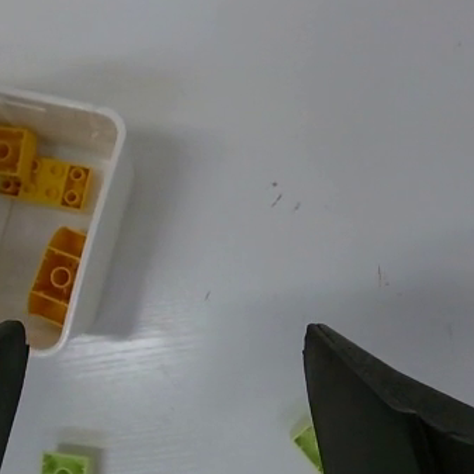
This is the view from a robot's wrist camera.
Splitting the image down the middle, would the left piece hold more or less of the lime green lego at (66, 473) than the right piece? More.
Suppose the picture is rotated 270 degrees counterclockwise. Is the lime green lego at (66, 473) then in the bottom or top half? Top.
